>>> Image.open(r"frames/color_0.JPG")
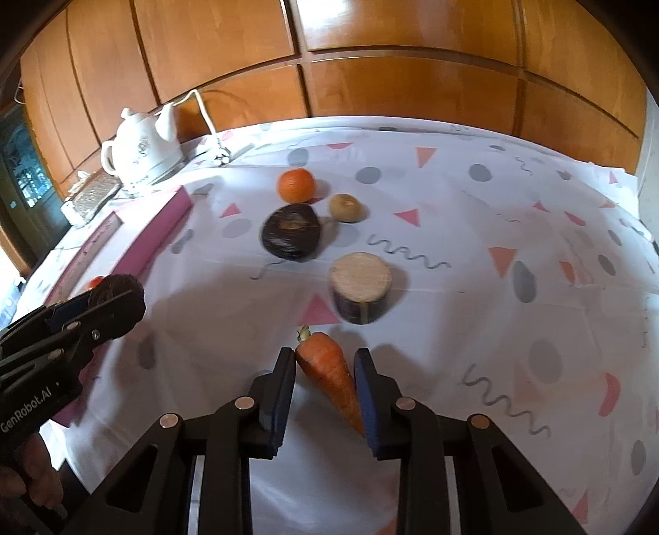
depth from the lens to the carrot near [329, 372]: 109 millimeters
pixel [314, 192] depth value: 242 millimeters
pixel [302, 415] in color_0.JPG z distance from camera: 119 millimeters
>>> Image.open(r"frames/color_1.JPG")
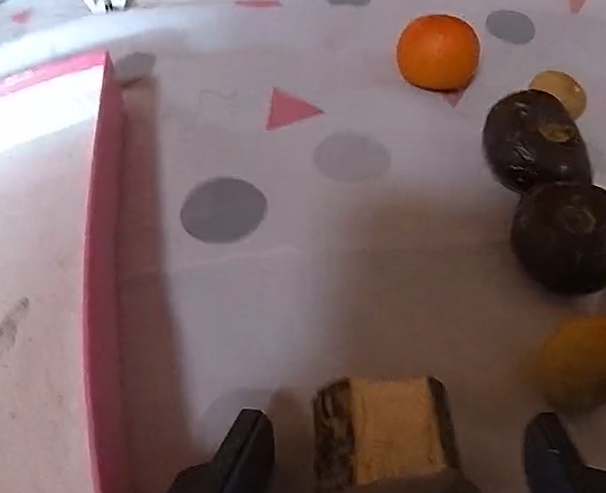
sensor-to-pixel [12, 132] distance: 213 millimeters
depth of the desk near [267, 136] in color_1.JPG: 208 millimeters
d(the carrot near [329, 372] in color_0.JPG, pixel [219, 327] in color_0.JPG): 90 millimeters
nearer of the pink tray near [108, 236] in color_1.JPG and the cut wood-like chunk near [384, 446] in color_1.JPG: The cut wood-like chunk
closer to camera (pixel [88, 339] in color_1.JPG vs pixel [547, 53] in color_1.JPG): Pixel [88, 339] in color_1.JPG
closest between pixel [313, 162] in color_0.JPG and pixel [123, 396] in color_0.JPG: Pixel [123, 396] in color_0.JPG
